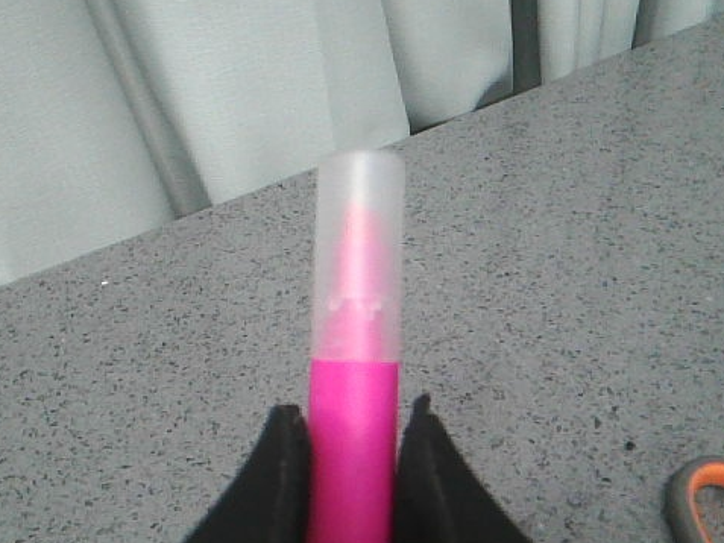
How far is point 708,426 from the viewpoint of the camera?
276 mm

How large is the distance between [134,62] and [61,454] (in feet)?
0.617

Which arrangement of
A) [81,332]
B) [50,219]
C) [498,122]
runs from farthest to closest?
[498,122], [50,219], [81,332]

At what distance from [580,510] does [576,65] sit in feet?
1.080

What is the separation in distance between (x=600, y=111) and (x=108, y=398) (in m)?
0.317

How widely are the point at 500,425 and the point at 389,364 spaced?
186 millimetres

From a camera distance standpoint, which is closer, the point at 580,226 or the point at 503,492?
the point at 503,492

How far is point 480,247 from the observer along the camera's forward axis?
1.184ft

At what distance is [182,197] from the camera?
414 mm

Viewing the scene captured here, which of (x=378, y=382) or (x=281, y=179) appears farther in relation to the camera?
(x=281, y=179)

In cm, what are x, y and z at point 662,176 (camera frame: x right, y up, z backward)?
(15.7, 5.0, -39.2)

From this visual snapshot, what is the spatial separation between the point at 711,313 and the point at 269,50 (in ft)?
0.764

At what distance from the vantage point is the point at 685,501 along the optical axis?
0.809 feet

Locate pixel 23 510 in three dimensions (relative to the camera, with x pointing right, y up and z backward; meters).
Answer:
(-0.120, -0.085, -0.270)

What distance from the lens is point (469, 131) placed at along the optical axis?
0.440 metres

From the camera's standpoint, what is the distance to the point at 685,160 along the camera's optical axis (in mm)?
401

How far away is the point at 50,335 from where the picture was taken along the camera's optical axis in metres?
0.335

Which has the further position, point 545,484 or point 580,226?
point 580,226

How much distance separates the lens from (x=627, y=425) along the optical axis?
0.916ft

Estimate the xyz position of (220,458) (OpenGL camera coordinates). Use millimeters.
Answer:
(-52, -70, -280)

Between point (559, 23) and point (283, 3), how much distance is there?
20.7 centimetres

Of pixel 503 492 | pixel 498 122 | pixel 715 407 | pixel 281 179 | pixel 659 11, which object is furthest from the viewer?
pixel 659 11

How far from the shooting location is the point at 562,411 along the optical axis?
286mm
